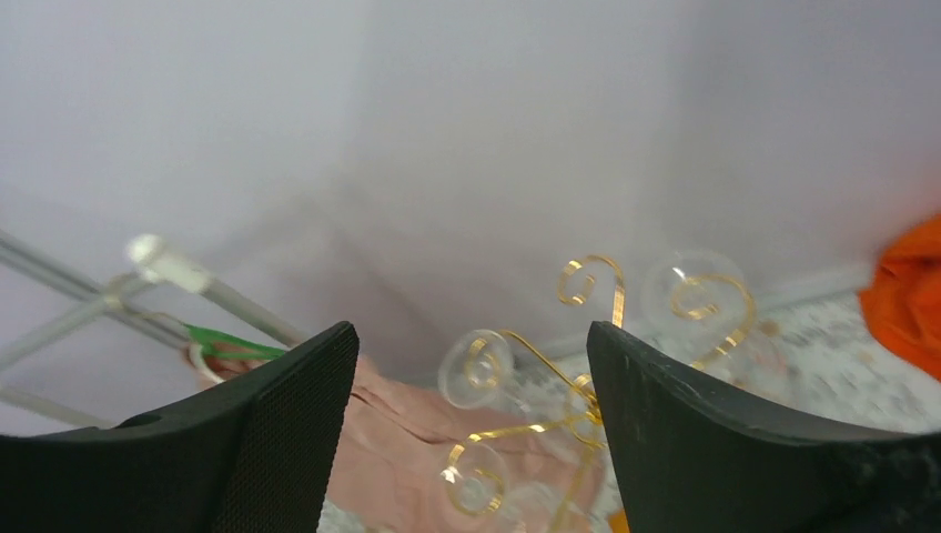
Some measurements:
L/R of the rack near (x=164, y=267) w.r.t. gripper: left
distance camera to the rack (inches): 16.0
